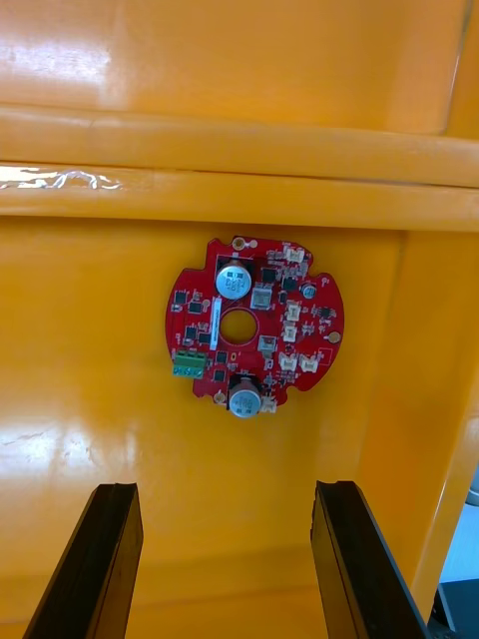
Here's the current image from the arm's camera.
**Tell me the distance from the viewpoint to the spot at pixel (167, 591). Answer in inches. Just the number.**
10.4

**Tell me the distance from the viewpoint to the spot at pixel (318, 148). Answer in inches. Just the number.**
4.8

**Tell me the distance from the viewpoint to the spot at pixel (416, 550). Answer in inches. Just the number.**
7.9

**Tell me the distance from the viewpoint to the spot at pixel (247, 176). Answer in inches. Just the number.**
4.8

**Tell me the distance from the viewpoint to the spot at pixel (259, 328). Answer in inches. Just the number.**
7.9

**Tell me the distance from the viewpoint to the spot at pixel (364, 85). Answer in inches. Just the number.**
7.0

